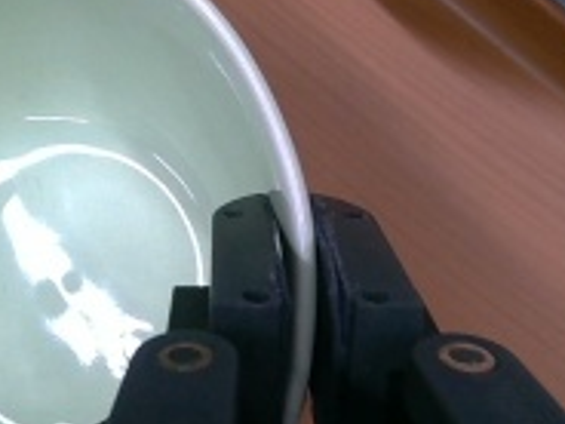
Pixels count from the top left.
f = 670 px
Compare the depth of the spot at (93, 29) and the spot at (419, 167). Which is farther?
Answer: The spot at (419, 167)
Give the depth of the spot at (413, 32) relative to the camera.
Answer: 154 mm
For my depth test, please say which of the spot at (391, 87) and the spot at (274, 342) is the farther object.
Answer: The spot at (391, 87)
